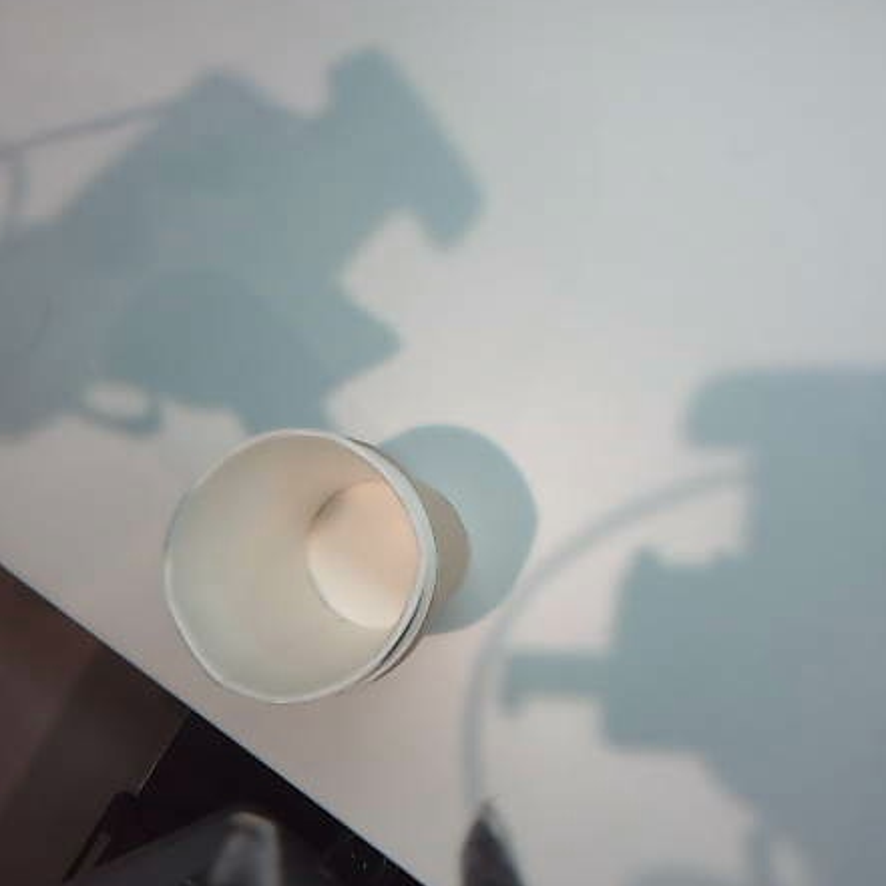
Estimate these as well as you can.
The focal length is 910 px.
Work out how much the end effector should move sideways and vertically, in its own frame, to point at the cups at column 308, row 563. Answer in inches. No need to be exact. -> Left: 2 in, down: 5 in.
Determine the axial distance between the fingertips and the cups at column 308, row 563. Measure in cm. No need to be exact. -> Approximately 20 cm.
